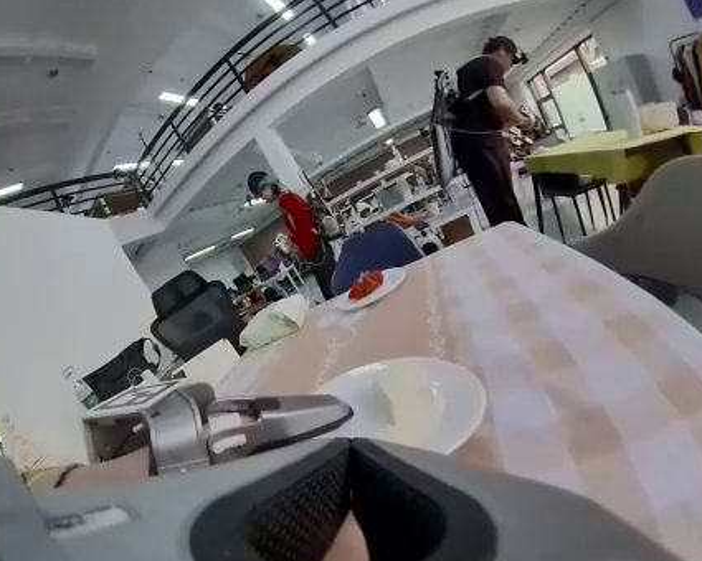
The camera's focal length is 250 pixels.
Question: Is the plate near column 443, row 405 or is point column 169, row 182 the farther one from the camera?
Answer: Point column 169, row 182

